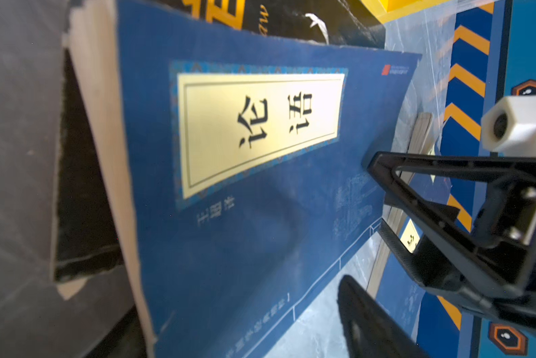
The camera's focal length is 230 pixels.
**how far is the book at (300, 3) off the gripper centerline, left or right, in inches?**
Right by 1.0 in

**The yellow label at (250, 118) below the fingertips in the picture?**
No

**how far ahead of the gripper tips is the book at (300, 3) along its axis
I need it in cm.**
Approximately 8.2 cm

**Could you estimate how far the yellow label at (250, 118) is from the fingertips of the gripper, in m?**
Approximately 0.066 m

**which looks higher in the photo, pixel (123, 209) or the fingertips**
Pixel (123, 209)

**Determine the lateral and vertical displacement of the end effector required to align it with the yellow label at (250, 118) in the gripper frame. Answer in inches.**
Left by 0.1 in and up by 2.5 in

